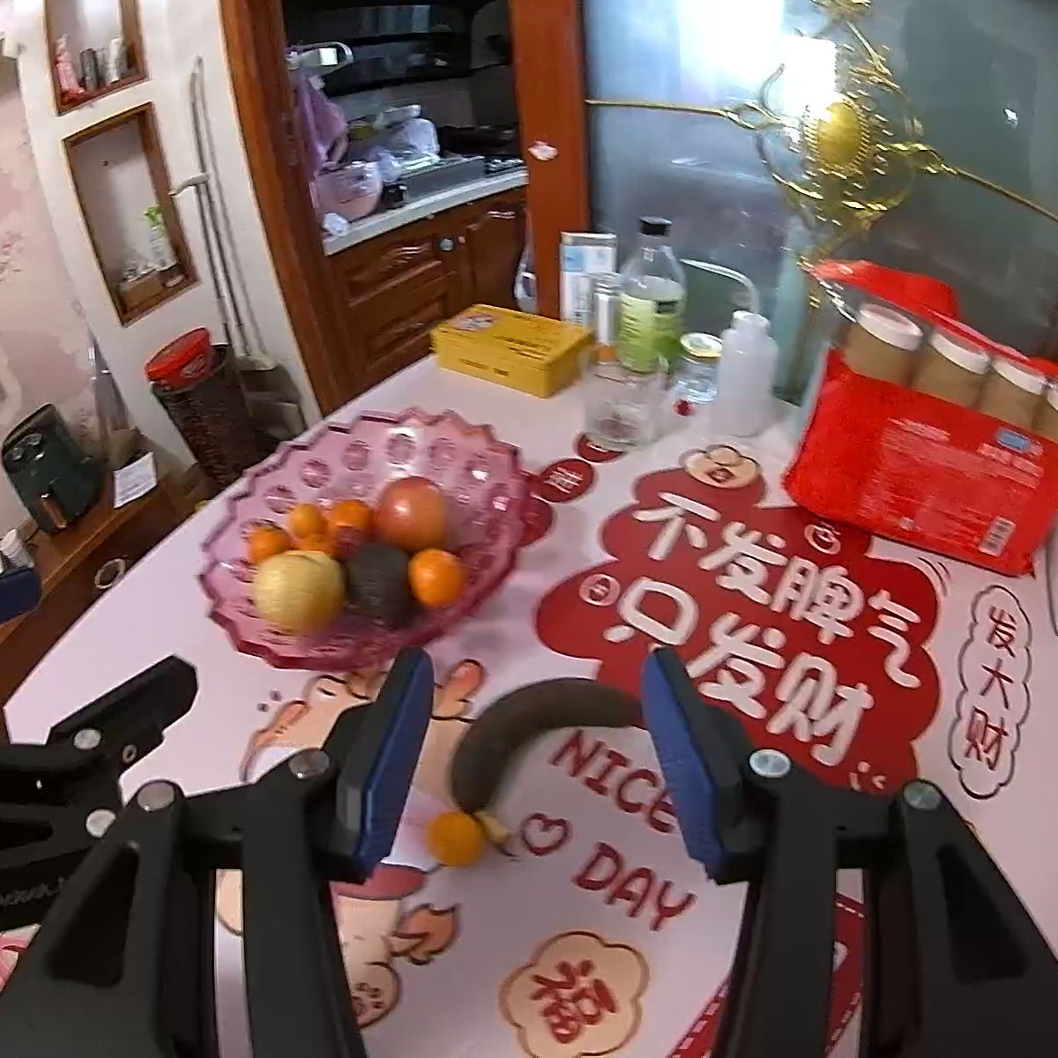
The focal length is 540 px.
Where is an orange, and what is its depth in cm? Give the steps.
Pixel: (435, 574)
Endpoints: (437, 549), (437, 607)
Size in pixels = 607 − 549 = 58 px
Real size ≈ 3.9 cm
Distance from the camera = focal length × real size ÷ size in pixels = 540 × 3.9 ÷ 58 = 36.3 cm
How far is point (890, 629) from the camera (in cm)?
36.6
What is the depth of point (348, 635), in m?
0.375
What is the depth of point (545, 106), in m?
0.526
